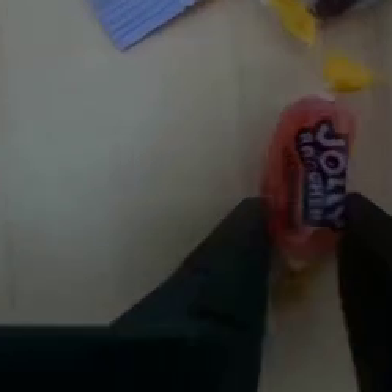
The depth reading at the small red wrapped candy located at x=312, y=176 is 9.5 cm.
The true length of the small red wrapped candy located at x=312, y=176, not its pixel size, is 3.4 cm.
